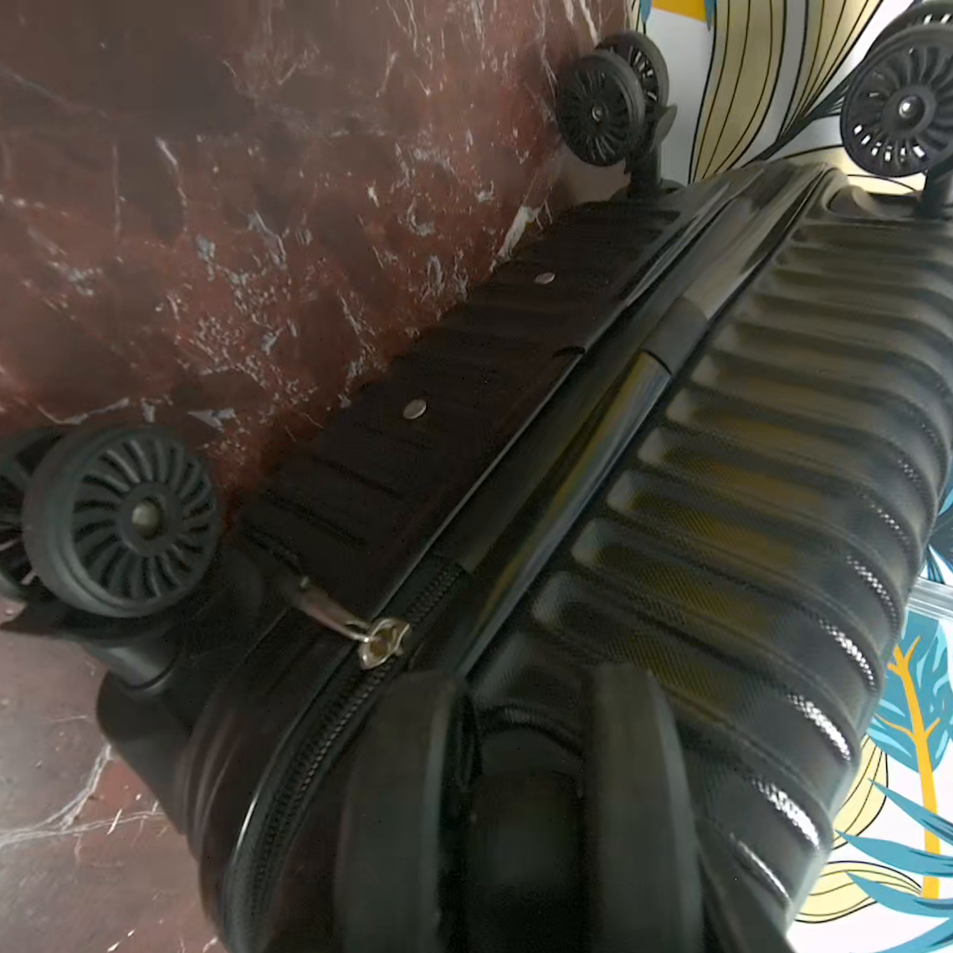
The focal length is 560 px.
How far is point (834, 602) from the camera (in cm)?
14.0
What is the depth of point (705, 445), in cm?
17.2
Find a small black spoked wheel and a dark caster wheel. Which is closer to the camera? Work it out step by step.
Small black spoked wheel: pixel (602, 113), depth ≈ 30.1 cm
Dark caster wheel: pixel (919, 85), depth ≈ 22.9 cm
Compare the depths: 22.9 < 30.1
Closer: dark caster wheel
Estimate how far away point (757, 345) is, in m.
0.197
